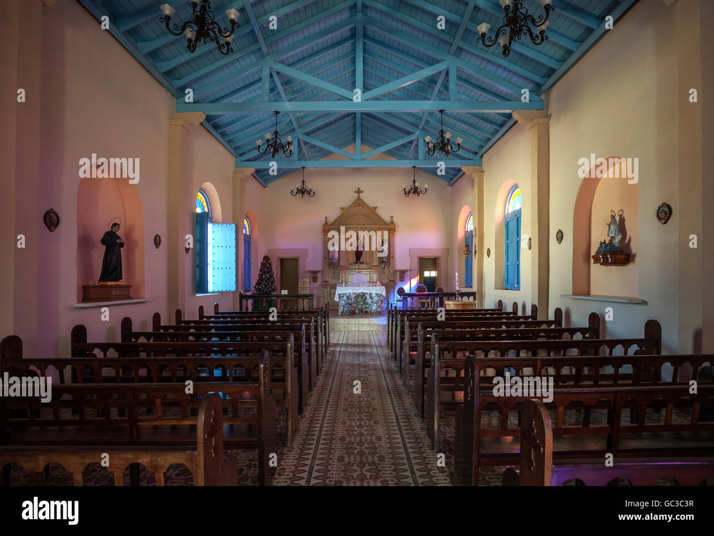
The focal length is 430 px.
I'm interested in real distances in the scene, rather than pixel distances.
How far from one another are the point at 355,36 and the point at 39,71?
6.21m

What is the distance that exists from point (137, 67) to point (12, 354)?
4.80 metres

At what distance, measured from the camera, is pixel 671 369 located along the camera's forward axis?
474 centimetres

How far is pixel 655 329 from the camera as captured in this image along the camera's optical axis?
437 centimetres

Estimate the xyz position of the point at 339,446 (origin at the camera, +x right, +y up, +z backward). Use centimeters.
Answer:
(-15, -150, -363)

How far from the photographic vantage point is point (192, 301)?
8.77m

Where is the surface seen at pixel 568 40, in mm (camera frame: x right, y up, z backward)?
(3231, 3474, -6576)

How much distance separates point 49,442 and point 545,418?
111 inches

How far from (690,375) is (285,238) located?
1292 cm

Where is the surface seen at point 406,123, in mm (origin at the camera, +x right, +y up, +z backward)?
(1400, 4096, -12248)

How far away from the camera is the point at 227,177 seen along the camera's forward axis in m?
11.2

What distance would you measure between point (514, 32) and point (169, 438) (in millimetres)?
4766

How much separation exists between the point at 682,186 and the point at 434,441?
12.0ft

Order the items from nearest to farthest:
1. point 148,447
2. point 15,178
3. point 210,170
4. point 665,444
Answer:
point 148,447
point 665,444
point 15,178
point 210,170

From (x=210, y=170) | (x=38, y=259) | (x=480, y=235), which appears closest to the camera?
(x=38, y=259)

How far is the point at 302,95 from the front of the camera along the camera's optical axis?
1018 centimetres

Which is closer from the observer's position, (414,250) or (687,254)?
(687,254)

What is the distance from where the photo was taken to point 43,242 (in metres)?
4.59

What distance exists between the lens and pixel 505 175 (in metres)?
10.0

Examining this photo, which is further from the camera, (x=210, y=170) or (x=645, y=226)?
(x=210, y=170)

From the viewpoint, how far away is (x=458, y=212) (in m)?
14.9

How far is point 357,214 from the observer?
15.5 meters

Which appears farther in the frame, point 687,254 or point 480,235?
point 480,235
